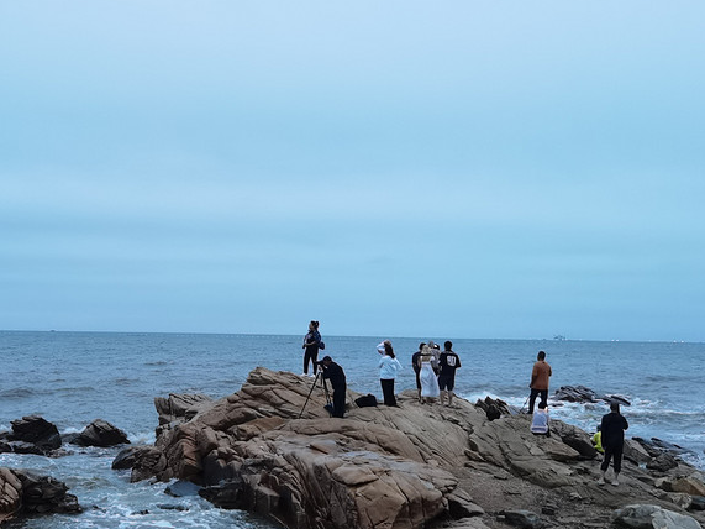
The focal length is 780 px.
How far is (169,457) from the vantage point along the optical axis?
1038 inches

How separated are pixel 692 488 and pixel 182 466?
15.6 meters

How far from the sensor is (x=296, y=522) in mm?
20334

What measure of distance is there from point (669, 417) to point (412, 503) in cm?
3782

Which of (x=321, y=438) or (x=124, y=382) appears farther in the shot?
(x=124, y=382)

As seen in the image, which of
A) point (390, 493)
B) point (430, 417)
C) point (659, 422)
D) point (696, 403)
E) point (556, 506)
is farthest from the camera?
point (696, 403)

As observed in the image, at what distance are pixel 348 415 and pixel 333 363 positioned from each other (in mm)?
2046

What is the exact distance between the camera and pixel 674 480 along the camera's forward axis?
26.3 meters

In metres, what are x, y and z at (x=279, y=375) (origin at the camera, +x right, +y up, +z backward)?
(-2.80, -4.19, -29.23)

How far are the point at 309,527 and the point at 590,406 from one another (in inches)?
1504

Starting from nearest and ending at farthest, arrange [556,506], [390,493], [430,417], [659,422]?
[390,493]
[556,506]
[430,417]
[659,422]

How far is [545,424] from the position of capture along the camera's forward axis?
2965 cm

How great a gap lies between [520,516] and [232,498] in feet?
25.7

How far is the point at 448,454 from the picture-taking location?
82.9 ft

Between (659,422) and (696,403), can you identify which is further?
(696,403)

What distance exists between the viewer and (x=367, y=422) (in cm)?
2489

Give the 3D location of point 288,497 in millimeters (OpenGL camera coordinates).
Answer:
(-1769, -6225, -20898)

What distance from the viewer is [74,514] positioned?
70.6 ft

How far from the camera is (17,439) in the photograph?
31773 mm

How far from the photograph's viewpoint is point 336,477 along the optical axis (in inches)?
783

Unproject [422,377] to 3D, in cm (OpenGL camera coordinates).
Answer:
(256, -439, -3096)

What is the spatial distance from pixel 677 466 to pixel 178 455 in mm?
17911
